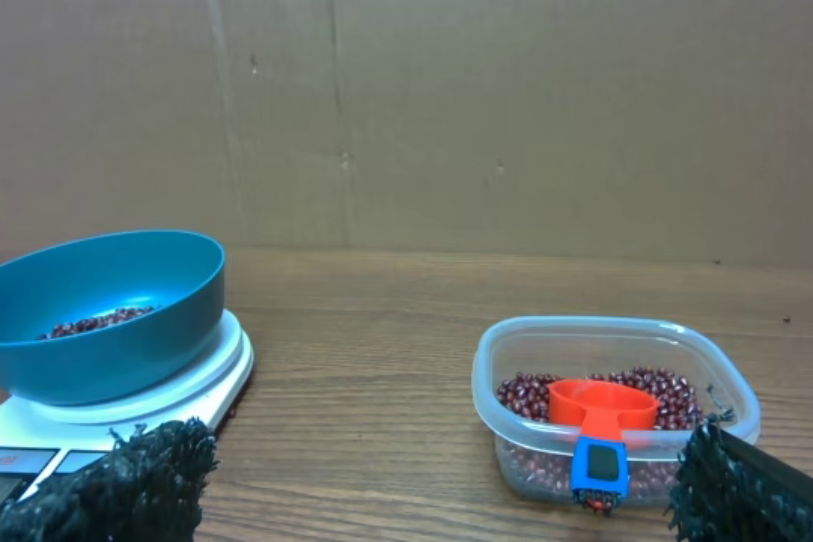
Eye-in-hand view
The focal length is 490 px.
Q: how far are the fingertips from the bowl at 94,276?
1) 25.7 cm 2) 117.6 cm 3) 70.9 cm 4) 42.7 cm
4) 42.7 cm
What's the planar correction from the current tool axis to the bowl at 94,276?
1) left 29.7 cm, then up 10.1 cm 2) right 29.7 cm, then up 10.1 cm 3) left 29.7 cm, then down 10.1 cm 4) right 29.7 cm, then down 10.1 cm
3) left 29.7 cm, then down 10.1 cm
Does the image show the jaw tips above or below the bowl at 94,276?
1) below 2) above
1) below
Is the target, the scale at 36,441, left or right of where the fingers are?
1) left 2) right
1) left
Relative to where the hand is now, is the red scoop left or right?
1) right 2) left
1) right
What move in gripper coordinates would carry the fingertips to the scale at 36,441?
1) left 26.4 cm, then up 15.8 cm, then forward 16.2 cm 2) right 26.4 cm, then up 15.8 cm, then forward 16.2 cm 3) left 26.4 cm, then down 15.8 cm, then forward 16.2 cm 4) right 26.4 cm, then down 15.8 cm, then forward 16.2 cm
3) left 26.4 cm, then down 15.8 cm, then forward 16.2 cm
